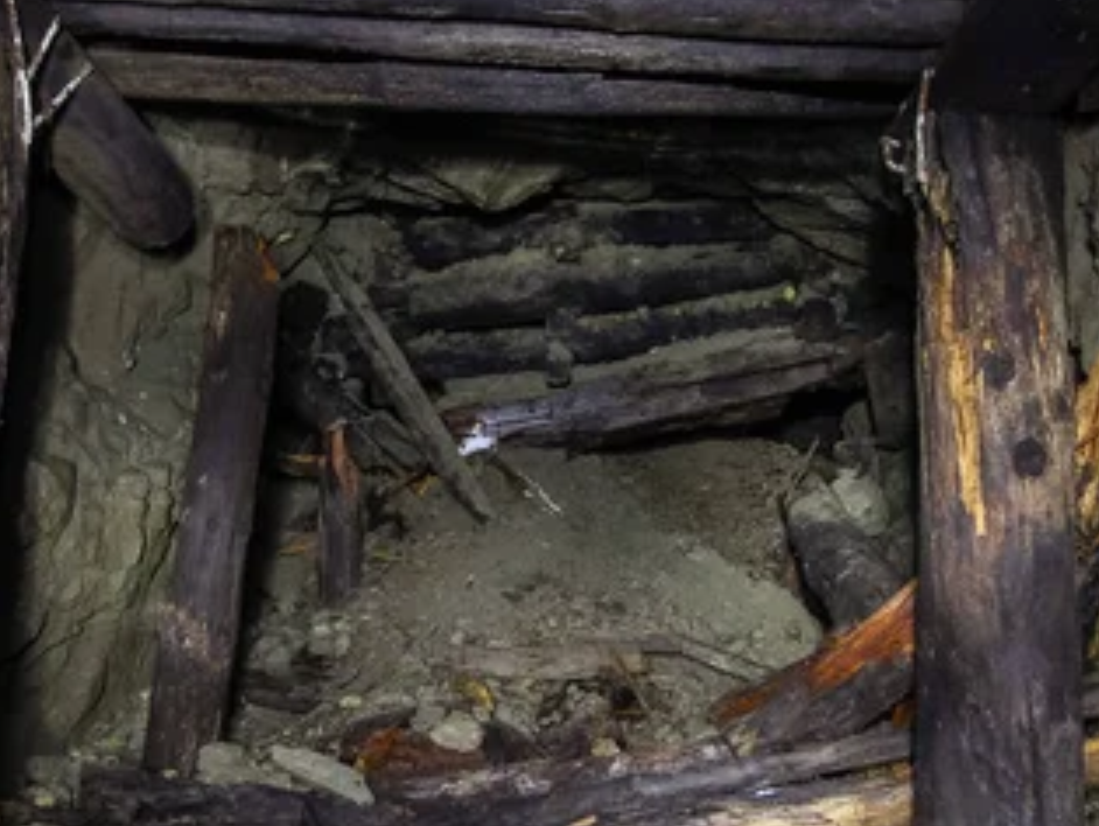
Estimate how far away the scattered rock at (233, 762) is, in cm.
398.6
